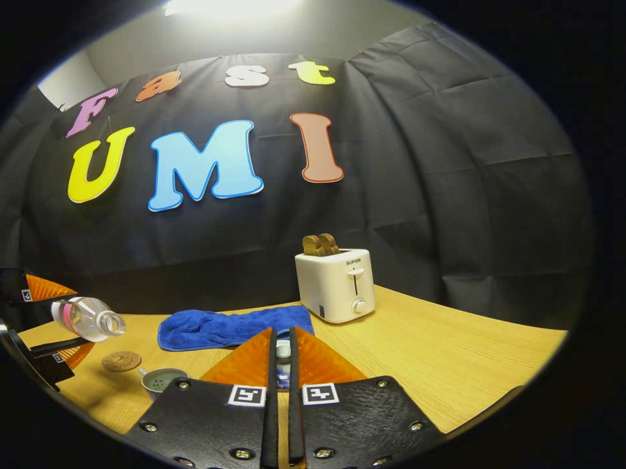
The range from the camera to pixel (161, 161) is 545 millimetres.
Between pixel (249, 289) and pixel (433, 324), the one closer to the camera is pixel (433, 324).
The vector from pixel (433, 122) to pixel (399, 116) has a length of 153 millimetres.
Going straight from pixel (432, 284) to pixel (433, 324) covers 316 millimetres.
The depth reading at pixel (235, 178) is 620 millimetres.
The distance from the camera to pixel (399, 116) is 641 millimetres.
